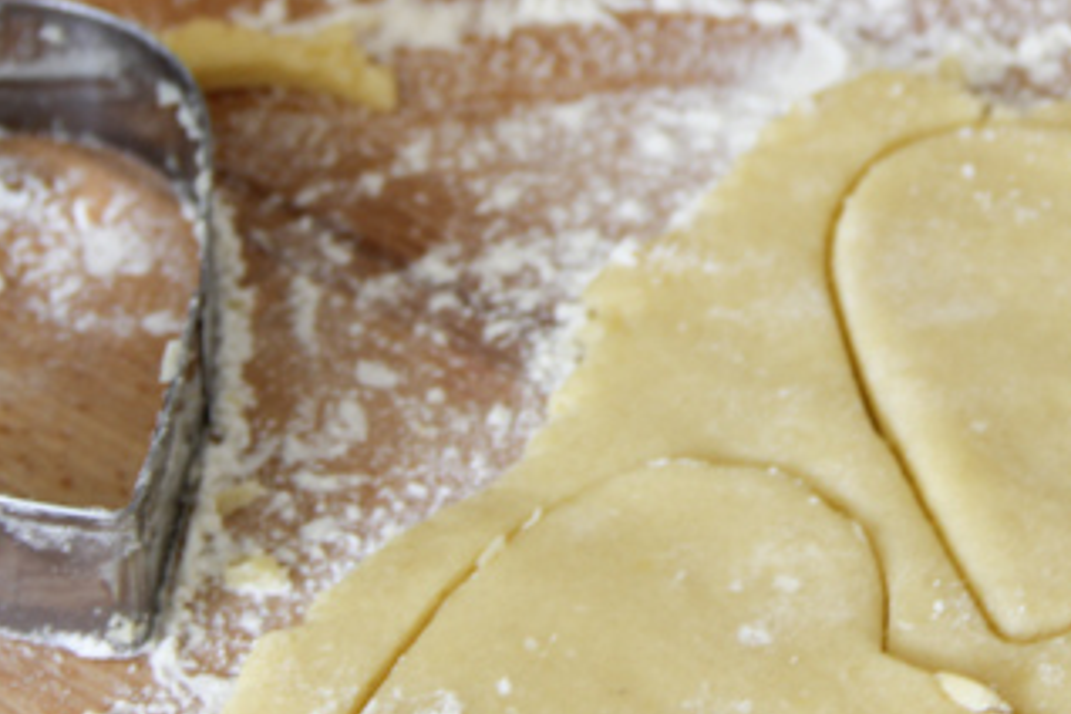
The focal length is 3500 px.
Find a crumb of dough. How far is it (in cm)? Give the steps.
Position in the image: (281, 62)
Endpoints: (163, 42), (392, 82)
Size in the image = √((392 − 163)² + (82 − 42)²) = 232 px
Real size ≈ 2.4 cm
Depth = focal length × real size ÷ size in the image = 3500 × 2.4 ÷ 232 = 36.2 cm
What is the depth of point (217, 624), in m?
0.319
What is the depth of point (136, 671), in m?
0.317
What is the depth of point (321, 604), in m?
0.315
